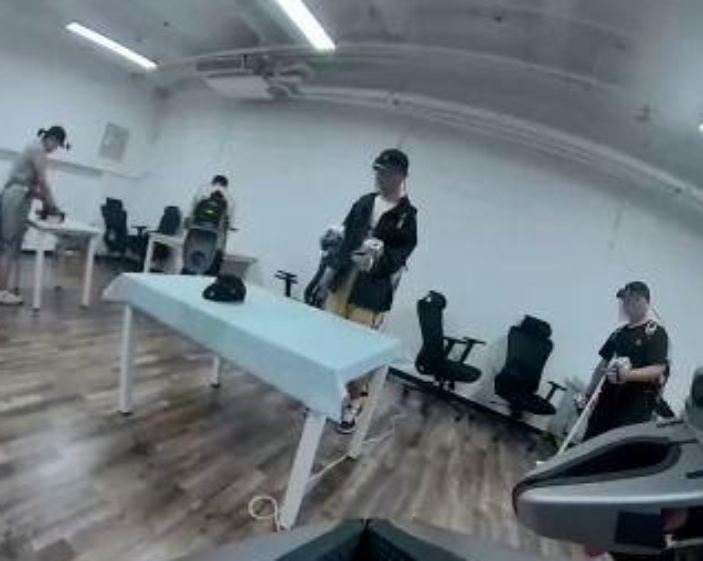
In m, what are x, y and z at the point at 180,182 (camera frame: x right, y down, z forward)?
(-2.619, -1.588, 4.987)

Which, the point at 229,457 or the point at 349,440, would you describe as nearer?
the point at 229,457

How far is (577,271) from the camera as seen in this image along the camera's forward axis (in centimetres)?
303.7

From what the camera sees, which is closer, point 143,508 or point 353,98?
point 143,508

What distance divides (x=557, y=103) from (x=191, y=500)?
14.281ft

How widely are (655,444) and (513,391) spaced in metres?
3.14

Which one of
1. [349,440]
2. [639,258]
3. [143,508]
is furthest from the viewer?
[639,258]

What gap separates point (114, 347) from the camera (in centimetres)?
221.7

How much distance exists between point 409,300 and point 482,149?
1.83 meters

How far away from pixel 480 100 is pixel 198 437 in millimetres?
3911

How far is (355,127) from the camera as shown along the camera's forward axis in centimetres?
402.5

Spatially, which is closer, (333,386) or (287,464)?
(333,386)

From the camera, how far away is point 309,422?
1070 millimetres

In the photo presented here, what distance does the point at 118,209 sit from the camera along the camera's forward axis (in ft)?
14.91

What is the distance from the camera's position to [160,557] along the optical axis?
792mm

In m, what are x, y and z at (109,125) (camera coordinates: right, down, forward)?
(-3.730, -2.594, 4.617)

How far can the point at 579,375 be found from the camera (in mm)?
2901

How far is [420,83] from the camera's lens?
3.58m

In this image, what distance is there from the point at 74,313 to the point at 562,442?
477.5 centimetres

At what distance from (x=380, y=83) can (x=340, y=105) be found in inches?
24.01

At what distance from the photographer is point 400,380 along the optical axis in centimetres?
345.1

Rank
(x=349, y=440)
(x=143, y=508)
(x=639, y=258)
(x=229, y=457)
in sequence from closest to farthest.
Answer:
(x=143, y=508) < (x=229, y=457) < (x=349, y=440) < (x=639, y=258)

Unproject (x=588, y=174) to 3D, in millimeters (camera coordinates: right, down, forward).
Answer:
(2429, -1216, 3090)
